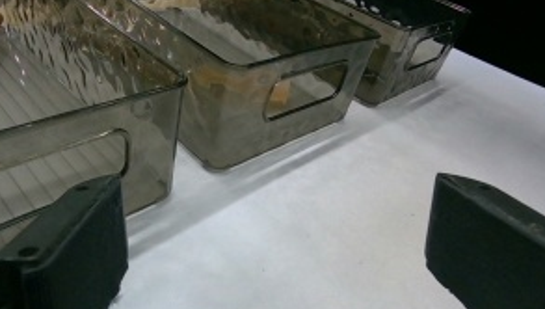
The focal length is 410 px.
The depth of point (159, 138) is 19.7cm.
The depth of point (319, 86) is 36.8cm.
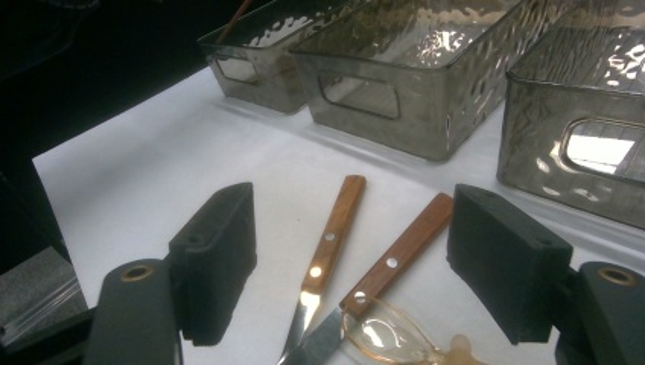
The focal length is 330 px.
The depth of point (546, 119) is 16.8cm.
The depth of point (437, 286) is 18.0cm.
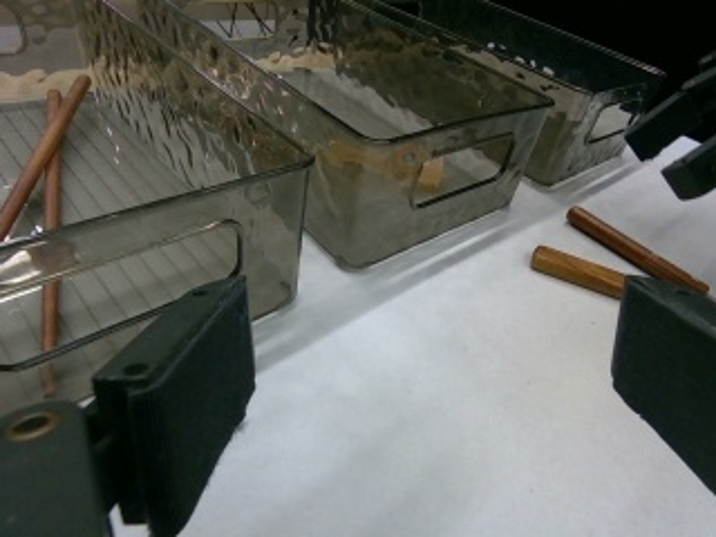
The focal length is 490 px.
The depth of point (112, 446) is 6.6cm.
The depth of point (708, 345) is 7.0cm.
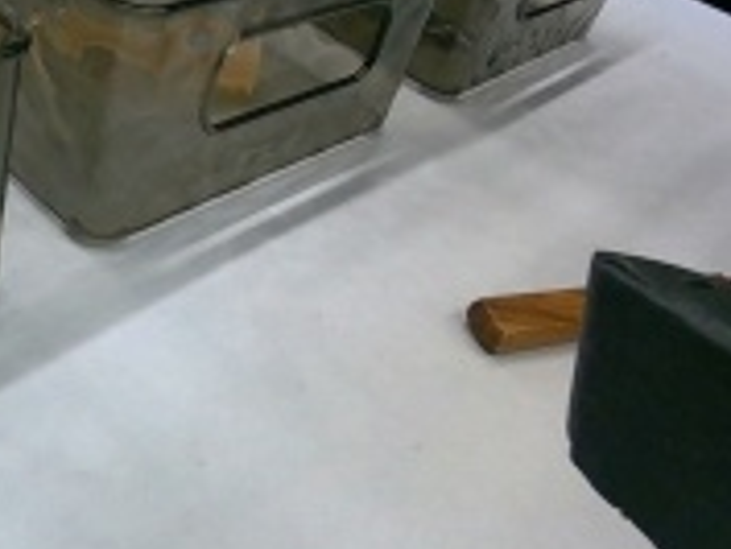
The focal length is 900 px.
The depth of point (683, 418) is 9.2cm.
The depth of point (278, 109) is 28.1cm.
